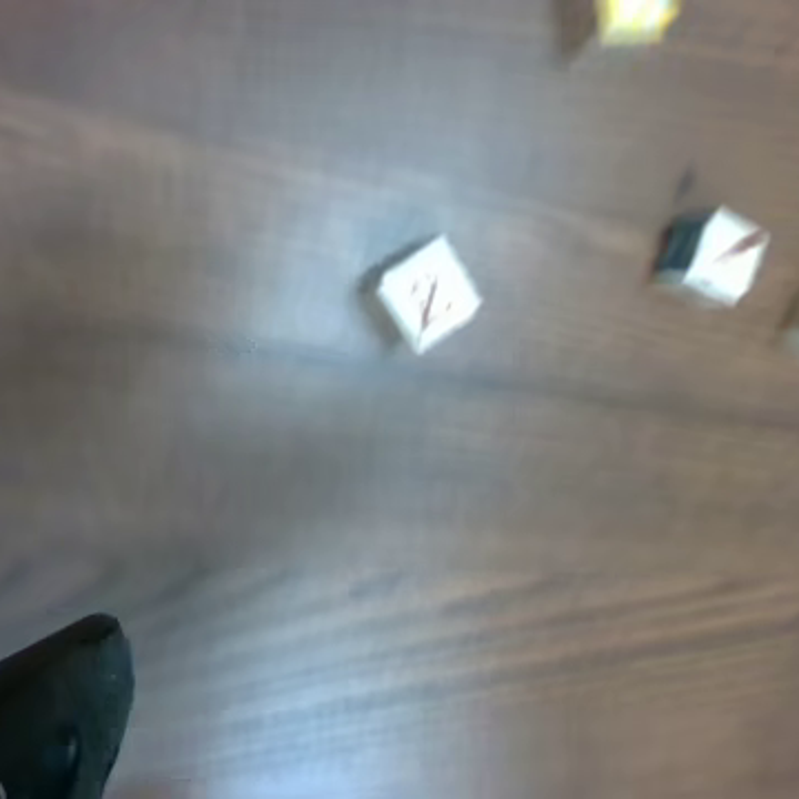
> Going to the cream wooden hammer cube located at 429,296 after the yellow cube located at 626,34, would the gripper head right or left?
left
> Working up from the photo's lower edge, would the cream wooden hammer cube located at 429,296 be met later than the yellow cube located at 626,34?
no
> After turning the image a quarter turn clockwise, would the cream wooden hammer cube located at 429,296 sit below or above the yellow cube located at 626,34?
above
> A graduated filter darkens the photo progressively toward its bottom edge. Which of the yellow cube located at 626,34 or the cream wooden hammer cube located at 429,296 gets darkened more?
the cream wooden hammer cube
